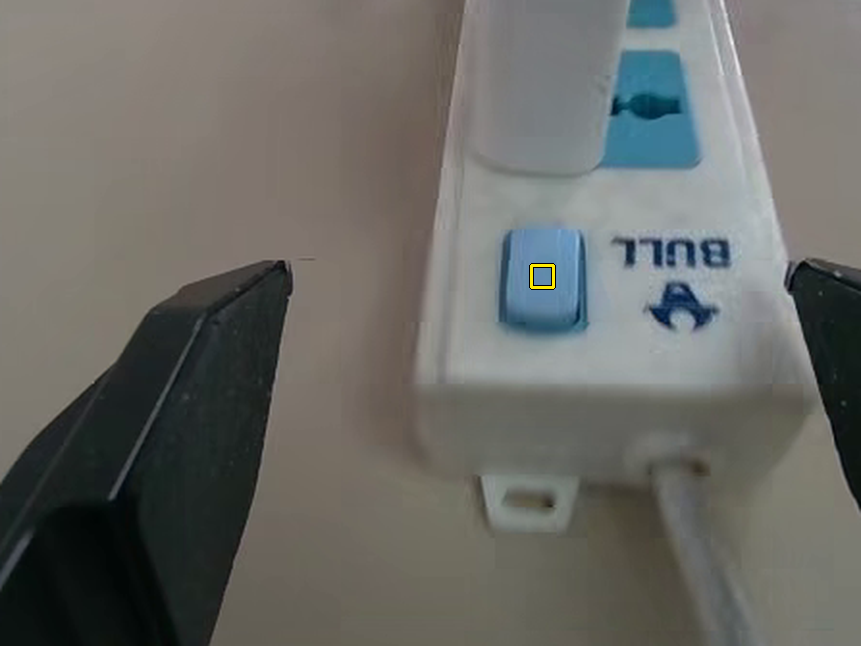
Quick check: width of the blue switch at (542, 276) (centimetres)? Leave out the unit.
1.2

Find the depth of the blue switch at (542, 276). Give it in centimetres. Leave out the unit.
10.8

